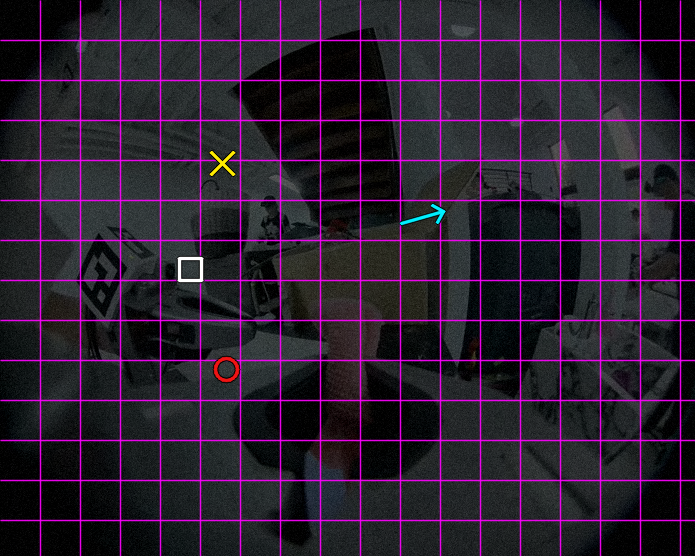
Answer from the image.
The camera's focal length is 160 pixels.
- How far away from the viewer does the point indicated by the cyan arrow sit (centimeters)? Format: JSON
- {"result_cm": 37.7}
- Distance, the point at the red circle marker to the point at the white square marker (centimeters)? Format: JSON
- {"result_cm": 241.2}
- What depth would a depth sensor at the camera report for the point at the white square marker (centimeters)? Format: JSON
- {"result_cm": 183.0}
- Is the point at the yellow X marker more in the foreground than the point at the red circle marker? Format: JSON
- {"result": false}
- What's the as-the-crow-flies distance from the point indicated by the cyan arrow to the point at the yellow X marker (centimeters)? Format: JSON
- {"result_cm": 327.5}
